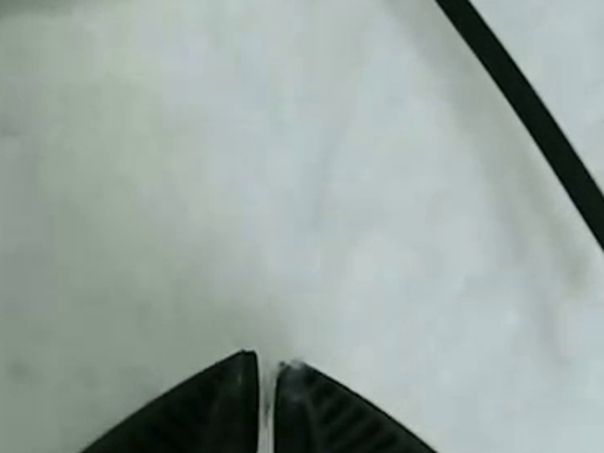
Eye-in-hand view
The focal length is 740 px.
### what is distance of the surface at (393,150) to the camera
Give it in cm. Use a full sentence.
The distance from the camera to the surface at (393,150) is 14 centimeters.

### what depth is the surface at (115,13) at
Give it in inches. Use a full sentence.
The surface at (115,13) is at a depth of 6 inches.

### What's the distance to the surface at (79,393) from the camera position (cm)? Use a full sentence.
In camera coordinates, the surface at (79,393) has a depth of 13 centimeters.

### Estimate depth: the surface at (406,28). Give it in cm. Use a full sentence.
Looking through the camera, the surface at (406,28) is about 14 centimeters away.

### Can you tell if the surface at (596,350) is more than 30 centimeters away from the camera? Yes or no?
no

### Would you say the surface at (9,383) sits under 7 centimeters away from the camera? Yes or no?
no

